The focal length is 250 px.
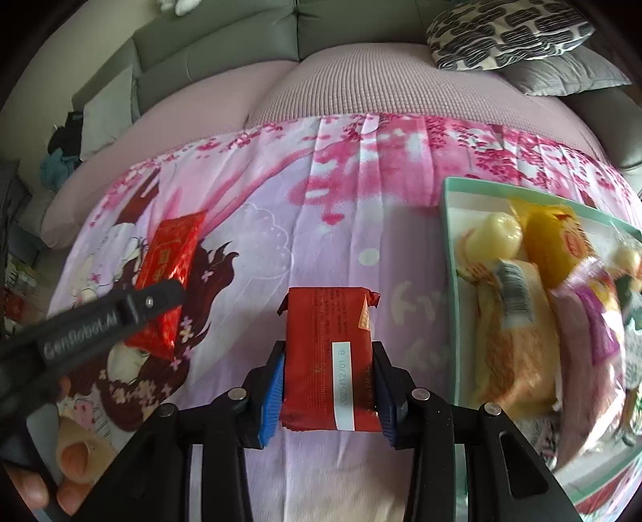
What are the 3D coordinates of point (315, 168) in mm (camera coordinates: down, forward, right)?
(-108, 215, -9)

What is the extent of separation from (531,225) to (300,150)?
0.740ft

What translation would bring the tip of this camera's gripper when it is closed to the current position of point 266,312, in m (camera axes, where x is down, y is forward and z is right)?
(-0.017, 0.032, -0.040)

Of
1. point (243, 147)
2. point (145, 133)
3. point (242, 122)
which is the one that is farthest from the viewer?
point (145, 133)

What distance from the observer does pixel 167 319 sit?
0.423 feet

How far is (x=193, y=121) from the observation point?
1.259ft

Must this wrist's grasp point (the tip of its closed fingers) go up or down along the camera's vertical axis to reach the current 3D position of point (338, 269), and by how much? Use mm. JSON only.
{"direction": "up", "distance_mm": 46}

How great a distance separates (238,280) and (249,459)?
4.97 inches

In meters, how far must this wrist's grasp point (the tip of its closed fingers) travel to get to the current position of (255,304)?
0.065

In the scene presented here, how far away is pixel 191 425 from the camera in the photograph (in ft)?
0.204

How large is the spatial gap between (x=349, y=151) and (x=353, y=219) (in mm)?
89

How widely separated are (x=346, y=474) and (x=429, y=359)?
83mm

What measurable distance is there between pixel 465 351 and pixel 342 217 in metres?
0.128

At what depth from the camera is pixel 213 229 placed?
0.205 meters

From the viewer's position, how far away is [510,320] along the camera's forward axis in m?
0.093

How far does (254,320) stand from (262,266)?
4.1cm

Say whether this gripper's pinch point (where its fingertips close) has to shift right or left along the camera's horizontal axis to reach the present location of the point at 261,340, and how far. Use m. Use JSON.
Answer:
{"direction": "left", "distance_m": 0.043}

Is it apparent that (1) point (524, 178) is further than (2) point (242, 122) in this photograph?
No

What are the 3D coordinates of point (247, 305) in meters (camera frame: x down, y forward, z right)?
(0.015, 0.166, -0.055)

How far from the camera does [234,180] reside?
230 millimetres

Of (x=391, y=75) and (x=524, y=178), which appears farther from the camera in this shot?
(x=391, y=75)

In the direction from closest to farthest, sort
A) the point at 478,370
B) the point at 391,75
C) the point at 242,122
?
the point at 478,370
the point at 391,75
the point at 242,122

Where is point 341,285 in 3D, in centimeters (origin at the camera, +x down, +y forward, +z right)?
(0.1, 16.0, 1.0)

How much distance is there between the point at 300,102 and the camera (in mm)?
311

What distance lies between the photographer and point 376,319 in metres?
0.146

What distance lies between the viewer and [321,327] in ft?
0.348

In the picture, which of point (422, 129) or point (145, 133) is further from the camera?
point (145, 133)
